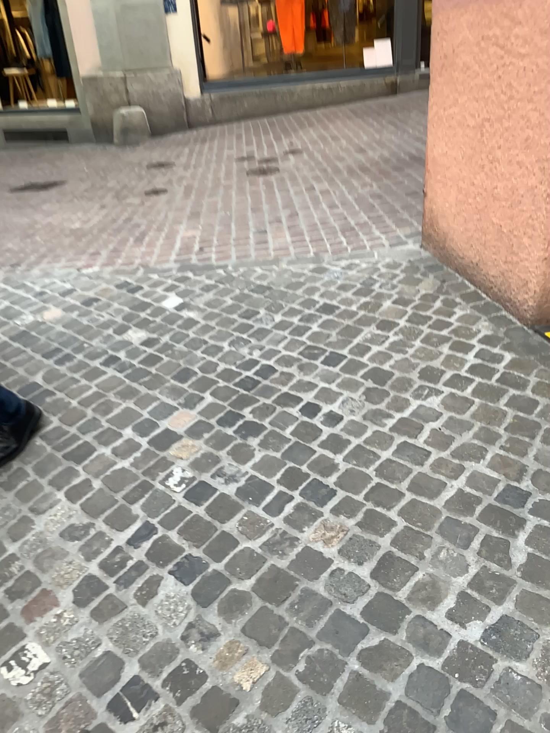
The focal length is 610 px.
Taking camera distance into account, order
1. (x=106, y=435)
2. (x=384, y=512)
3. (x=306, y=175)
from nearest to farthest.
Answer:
(x=384, y=512), (x=106, y=435), (x=306, y=175)

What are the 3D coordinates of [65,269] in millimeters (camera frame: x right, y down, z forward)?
(-1294, -557, 3803)

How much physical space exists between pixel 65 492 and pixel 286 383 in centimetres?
90

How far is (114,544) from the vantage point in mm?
1812

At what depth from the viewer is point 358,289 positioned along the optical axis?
3014mm

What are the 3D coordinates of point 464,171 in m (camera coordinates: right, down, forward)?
(0.84, -0.82, 2.70)

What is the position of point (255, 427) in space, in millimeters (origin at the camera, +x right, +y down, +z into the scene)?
(-68, 245, 2197)

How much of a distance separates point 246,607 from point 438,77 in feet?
7.90

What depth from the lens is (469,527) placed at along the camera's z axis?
168 cm

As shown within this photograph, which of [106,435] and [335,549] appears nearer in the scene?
[335,549]

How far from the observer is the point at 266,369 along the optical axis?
98.6 inches

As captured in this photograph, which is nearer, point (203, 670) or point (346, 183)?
point (203, 670)

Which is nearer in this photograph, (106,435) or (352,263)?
(106,435)

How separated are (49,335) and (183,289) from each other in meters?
0.72

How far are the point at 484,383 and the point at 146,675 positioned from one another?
148 cm

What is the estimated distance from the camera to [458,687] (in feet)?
4.31

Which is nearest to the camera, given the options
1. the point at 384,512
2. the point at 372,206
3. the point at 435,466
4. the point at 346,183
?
the point at 384,512

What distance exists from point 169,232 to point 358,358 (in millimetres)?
2260

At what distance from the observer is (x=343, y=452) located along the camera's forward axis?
6.61 feet

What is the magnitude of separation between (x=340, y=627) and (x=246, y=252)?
264cm

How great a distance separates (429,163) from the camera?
2916mm

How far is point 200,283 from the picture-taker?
331 centimetres

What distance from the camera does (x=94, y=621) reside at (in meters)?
1.60
